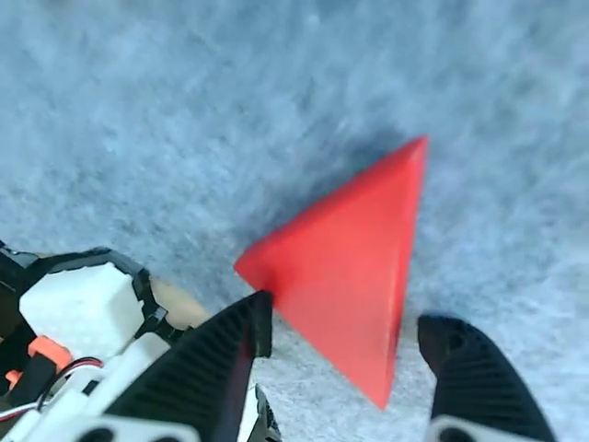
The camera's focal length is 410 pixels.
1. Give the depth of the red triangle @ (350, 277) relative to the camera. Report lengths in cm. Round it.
11 cm
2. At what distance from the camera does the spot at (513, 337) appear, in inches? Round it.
4 in
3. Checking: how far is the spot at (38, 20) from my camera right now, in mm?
97 mm
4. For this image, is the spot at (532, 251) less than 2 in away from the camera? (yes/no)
no
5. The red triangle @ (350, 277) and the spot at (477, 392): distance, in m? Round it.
0.04 m
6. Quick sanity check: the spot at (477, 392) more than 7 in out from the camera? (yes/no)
no
